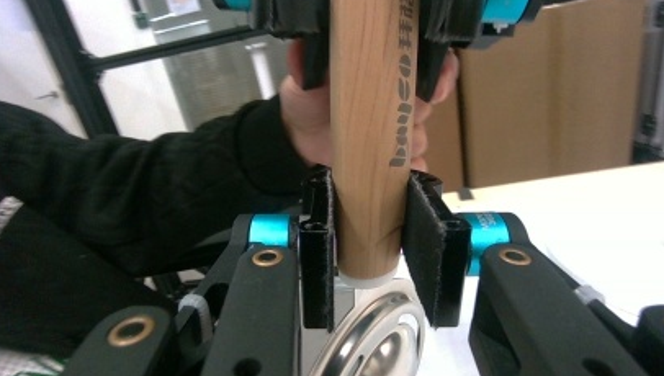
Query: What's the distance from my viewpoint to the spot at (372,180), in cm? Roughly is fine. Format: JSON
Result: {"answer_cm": 9}
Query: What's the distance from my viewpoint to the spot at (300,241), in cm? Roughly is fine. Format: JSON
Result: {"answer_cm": 8}
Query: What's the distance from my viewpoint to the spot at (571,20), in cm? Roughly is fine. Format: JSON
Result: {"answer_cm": 156}
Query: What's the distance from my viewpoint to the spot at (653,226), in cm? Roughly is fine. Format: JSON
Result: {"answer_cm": 37}
